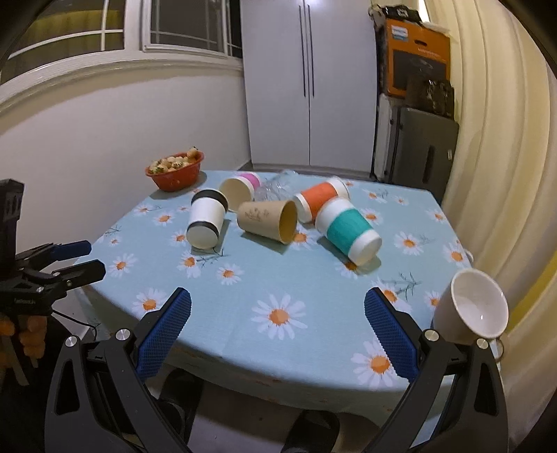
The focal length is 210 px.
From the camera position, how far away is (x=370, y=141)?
1.408 m

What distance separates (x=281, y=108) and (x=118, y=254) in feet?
5.012

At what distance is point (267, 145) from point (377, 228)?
59.17 inches

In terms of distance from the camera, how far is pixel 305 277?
0.293 metres

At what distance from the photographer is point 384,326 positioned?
0.268 feet

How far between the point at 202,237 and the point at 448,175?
1291 millimetres

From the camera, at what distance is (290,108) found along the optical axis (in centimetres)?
143.4

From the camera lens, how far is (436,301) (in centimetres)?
22.7

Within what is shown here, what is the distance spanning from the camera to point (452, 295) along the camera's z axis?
15.8cm

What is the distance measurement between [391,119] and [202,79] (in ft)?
3.849

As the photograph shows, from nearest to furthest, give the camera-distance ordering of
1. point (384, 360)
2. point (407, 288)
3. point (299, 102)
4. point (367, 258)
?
point (384, 360) < point (407, 288) < point (367, 258) < point (299, 102)

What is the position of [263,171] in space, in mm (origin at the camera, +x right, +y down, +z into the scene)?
(-105, -527, 1818)

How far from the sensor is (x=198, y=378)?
1.612 feet

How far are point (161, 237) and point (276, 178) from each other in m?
0.260

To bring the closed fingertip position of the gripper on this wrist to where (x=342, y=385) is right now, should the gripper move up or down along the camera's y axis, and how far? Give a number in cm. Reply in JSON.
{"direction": "down", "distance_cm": 11.9}

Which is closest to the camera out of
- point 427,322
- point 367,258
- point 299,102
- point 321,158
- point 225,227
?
point 427,322

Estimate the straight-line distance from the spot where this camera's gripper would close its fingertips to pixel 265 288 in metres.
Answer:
0.157

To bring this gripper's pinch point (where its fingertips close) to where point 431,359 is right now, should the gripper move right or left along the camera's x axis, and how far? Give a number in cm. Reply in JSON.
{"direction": "right", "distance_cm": 5.3}

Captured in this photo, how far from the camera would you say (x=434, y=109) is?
0.752 meters

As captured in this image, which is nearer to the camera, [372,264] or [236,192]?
[372,264]

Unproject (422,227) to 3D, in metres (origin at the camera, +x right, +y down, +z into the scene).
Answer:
(0.302, -0.010, 0.365)

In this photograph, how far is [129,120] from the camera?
628mm

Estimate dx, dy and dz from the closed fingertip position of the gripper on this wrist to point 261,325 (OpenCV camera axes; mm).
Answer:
(-18, 74, 106)

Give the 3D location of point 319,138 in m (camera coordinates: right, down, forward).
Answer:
(0.340, -0.721, 1.517)

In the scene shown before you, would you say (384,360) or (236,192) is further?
(236,192)

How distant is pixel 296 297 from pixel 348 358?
0.105m

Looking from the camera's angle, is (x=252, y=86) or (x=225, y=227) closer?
(x=225, y=227)
